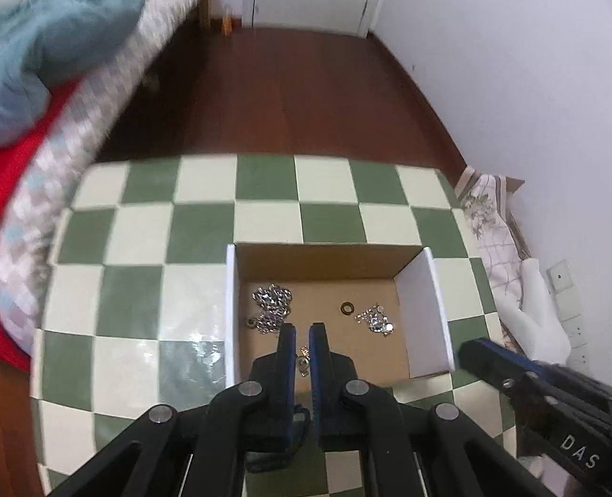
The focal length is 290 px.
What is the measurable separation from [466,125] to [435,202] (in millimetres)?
921

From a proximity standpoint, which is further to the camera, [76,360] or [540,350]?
[540,350]

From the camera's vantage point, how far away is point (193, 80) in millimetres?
1160

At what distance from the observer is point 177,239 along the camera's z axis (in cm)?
29.5

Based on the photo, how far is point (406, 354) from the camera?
0.276 m

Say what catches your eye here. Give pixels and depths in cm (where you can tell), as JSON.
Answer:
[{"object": "blue quilt", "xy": [14, 43]}, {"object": "dark ring", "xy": [347, 306]}, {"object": "open cardboard box", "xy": [425, 312], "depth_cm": 25.1}, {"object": "table", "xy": [132, 284], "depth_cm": 26.1}]

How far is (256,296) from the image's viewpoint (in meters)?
0.276

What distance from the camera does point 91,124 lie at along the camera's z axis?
37.6 cm

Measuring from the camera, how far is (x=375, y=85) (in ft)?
4.538

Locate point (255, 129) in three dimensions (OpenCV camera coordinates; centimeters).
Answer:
(-19.1, -45.9, 103.9)

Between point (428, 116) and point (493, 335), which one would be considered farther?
point (428, 116)

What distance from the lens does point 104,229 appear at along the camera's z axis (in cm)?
28.3

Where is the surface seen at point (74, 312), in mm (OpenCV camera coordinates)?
(-246, 67, 232)

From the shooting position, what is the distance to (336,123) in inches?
44.88

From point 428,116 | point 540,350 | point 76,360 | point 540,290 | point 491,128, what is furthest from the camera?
point 428,116

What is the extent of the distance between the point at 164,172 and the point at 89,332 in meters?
0.217

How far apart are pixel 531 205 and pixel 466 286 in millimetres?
694

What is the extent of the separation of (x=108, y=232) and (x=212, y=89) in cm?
113.2
